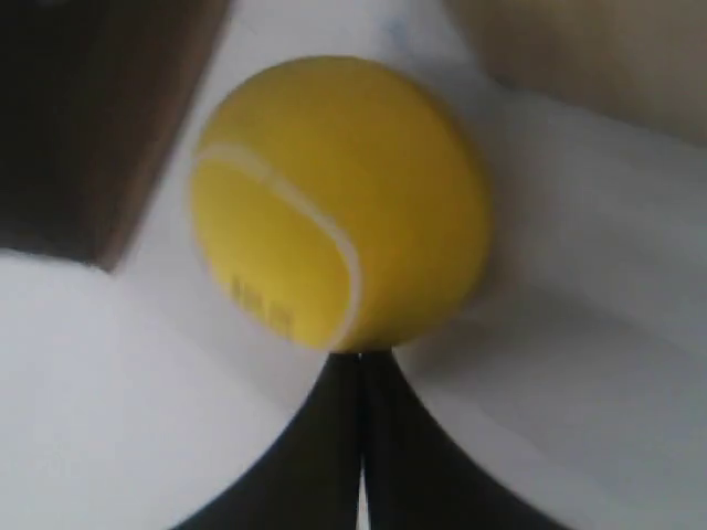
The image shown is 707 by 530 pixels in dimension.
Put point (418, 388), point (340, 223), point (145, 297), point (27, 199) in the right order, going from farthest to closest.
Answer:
point (145, 297), point (27, 199), point (418, 388), point (340, 223)

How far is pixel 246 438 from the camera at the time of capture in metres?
0.157

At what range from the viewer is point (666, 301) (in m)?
0.114

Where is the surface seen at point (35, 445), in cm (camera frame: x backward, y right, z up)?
(-19.9, -11.5, -7.5)

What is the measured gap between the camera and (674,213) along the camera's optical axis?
11.7 cm

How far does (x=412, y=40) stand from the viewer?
0.157m

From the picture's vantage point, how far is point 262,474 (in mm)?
71

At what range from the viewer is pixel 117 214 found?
18.9 cm

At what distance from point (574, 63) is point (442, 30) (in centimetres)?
6.3

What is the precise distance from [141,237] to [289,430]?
0.433 feet

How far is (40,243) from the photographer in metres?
0.170

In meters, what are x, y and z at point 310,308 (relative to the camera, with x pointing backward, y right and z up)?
(-0.098, -0.007, -0.012)

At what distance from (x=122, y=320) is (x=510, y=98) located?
14.7 centimetres

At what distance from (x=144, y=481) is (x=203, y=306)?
0.188ft

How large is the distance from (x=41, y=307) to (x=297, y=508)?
19.1cm

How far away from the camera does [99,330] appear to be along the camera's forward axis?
19.6 centimetres

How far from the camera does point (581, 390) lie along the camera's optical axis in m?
0.119

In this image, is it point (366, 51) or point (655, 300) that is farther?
point (366, 51)

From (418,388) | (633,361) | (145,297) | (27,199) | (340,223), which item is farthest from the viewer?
(145,297)

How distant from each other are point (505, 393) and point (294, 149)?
7.5 centimetres

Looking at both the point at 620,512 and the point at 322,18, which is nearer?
the point at 620,512

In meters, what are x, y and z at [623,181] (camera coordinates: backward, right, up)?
(-0.123, 0.061, 0.013)

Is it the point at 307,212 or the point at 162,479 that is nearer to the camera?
the point at 307,212
